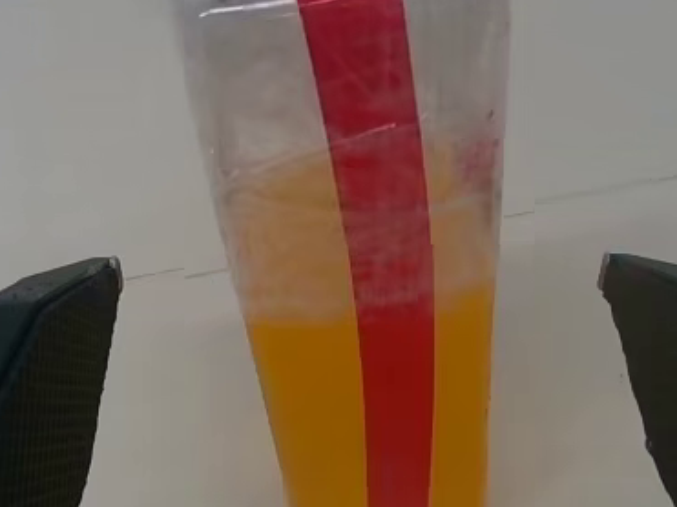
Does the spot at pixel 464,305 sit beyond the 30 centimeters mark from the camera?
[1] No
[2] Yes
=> 1
